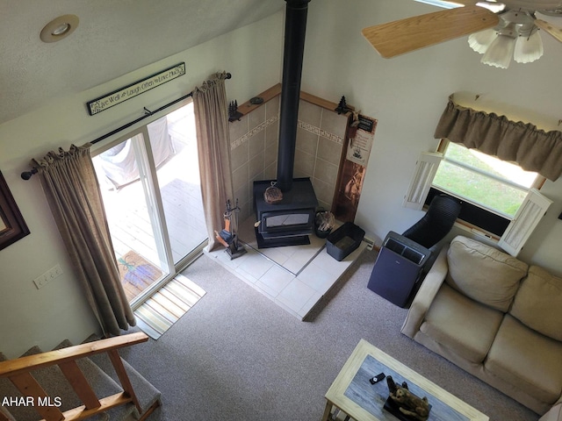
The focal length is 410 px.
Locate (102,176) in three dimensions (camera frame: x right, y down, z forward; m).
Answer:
(-2.33, -0.44, 5.40)

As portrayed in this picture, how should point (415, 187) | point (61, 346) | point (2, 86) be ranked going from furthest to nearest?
point (415, 187)
point (61, 346)
point (2, 86)

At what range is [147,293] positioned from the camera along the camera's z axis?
14.5 ft

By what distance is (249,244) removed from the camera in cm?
501

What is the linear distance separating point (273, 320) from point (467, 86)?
287 cm

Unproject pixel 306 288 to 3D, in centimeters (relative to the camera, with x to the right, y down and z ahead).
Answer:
(27, 86, 454)

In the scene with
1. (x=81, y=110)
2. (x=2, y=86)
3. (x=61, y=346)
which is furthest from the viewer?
(x=61, y=346)

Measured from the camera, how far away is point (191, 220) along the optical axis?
514 cm

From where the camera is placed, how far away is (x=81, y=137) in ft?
9.64

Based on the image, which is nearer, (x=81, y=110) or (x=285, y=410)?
(x=81, y=110)

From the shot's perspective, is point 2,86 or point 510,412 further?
point 510,412

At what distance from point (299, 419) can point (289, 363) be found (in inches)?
20.2

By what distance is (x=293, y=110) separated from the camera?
4.11 m

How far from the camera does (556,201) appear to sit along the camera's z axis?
11.8ft

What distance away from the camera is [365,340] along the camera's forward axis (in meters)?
3.89

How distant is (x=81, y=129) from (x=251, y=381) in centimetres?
259

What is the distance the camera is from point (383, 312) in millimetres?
4438

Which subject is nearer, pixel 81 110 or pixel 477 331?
pixel 81 110

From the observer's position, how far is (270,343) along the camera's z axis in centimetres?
409

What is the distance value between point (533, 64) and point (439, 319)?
7.62ft

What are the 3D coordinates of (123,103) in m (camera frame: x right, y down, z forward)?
(-1.19, -0.80, 3.12)

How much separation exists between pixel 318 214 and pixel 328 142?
36.3 inches

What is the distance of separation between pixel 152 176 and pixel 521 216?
337 centimetres
